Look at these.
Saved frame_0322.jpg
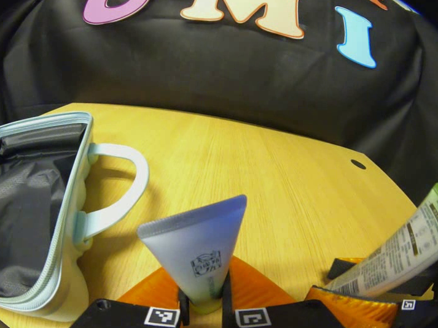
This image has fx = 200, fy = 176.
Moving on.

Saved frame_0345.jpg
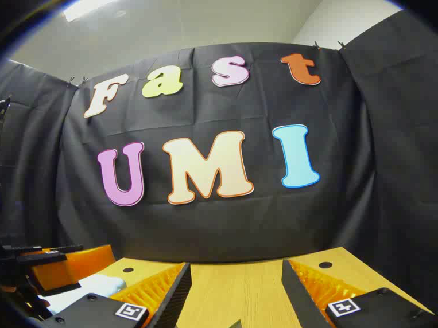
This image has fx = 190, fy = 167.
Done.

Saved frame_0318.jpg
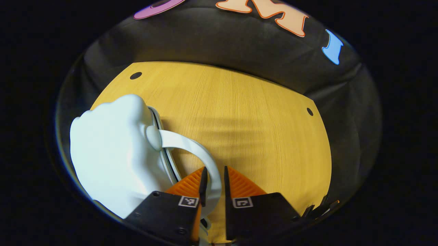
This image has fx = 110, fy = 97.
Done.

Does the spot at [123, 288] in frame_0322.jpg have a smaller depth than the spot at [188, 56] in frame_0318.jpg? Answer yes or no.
yes
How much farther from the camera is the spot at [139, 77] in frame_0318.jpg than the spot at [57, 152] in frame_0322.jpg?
0.083 m
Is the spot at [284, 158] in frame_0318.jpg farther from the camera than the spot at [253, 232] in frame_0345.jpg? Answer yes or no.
no
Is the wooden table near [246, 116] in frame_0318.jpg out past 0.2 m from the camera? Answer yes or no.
yes
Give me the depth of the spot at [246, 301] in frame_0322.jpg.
0.073 m
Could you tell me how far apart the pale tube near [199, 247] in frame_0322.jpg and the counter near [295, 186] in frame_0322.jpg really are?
0.268 m
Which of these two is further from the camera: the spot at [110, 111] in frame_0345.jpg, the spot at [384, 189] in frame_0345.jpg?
the spot at [110, 111] in frame_0345.jpg
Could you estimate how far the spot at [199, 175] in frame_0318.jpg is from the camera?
0.121 m
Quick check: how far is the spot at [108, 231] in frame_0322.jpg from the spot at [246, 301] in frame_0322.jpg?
0.153 m
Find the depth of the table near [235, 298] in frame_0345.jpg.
0.429 m
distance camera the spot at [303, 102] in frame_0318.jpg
0.458 m
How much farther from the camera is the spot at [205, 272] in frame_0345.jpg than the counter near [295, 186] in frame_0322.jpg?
0.339 m
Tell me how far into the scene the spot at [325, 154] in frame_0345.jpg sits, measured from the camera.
0.695 m
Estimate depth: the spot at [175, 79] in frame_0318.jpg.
0.339 m
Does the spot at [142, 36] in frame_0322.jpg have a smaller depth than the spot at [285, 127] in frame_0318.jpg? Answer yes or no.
no
